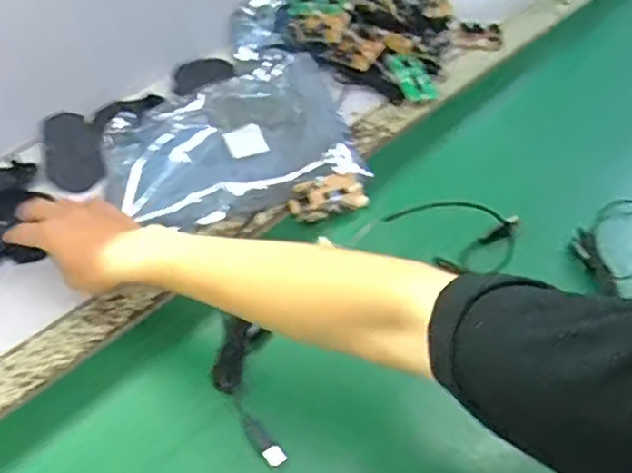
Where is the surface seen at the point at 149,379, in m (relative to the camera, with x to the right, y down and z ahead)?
(-0.168, 0.144, 0.605)

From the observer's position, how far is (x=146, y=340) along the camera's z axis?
606 millimetres

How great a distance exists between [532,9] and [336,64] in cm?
37.1

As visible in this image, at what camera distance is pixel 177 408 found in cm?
60.4

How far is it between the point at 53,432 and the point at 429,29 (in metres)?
0.699

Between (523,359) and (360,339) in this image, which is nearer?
(523,359)

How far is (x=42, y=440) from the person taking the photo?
57.7 cm

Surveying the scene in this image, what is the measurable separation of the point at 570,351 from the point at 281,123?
52.5cm

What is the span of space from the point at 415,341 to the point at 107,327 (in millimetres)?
317

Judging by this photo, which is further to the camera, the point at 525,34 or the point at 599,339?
the point at 525,34

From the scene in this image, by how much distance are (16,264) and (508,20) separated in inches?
32.02

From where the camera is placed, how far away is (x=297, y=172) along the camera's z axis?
27.35 inches

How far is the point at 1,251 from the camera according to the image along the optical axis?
63.0cm

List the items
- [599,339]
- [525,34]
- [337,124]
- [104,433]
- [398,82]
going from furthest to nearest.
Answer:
[525,34], [398,82], [337,124], [104,433], [599,339]

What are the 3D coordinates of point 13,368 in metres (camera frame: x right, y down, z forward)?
(-0.276, 0.120, 0.543)

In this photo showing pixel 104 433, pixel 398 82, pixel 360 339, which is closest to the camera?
pixel 360 339

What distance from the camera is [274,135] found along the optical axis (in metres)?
0.754

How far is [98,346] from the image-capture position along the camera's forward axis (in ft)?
1.845

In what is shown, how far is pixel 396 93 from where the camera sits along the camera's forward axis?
814 mm

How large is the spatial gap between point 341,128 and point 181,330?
30.7 centimetres

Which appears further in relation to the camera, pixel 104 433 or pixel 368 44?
pixel 368 44

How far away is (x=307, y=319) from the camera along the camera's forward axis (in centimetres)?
43.4

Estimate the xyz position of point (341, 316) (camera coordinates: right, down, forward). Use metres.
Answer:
(0.018, 0.054, 0.416)
